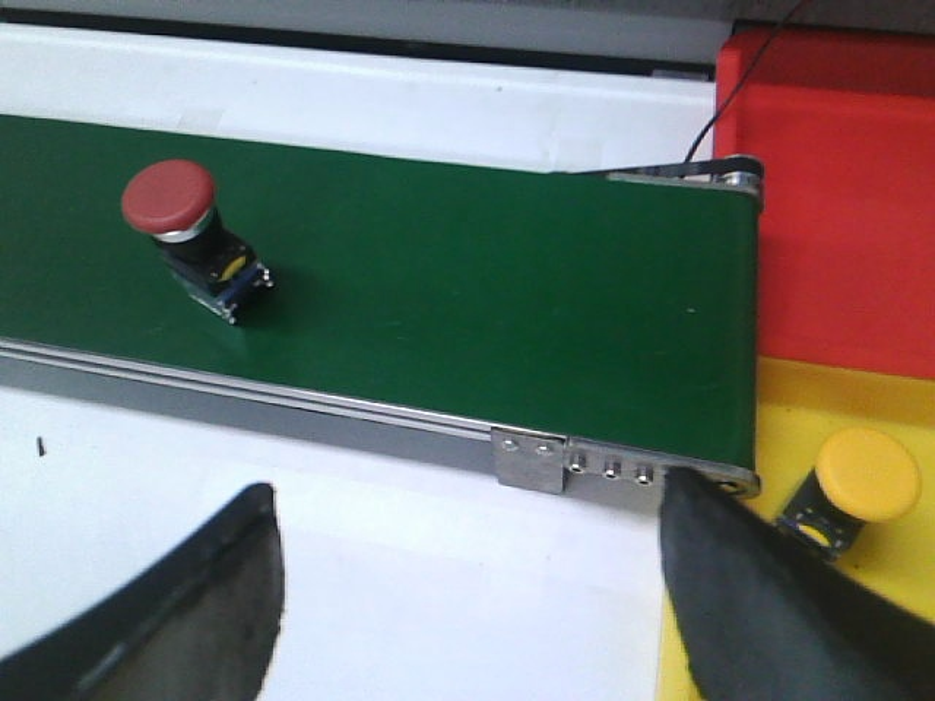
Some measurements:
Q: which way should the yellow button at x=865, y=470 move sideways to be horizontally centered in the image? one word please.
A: left
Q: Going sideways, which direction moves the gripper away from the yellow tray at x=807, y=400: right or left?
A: left
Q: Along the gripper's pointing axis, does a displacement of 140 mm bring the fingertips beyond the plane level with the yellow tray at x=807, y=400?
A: no
